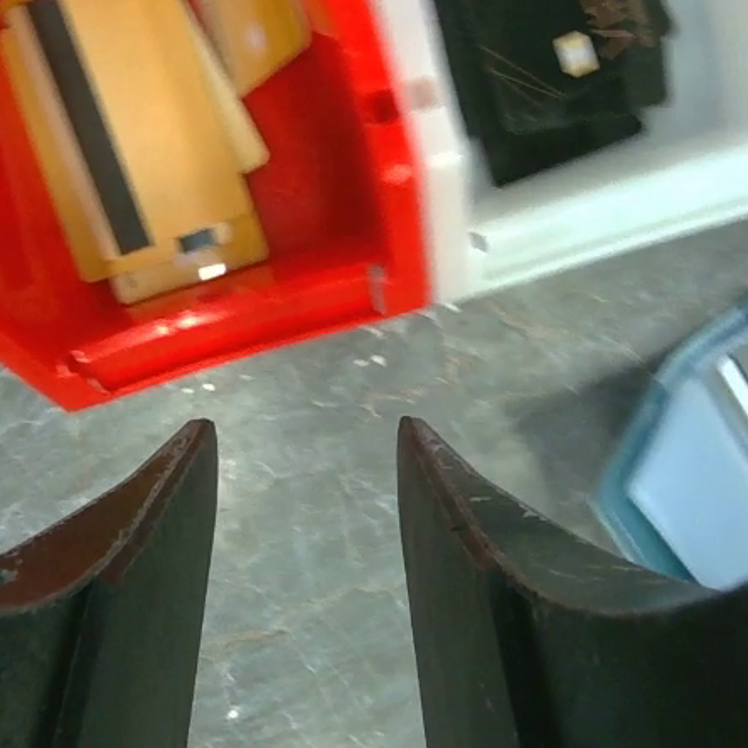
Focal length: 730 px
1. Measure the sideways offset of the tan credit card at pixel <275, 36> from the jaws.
Left 0.9 centimetres
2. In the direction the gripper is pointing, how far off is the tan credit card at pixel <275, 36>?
13.7 centimetres
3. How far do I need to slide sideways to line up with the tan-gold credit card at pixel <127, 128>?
Left 5.8 centimetres
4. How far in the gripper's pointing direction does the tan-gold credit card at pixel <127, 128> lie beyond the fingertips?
12.4 centimetres
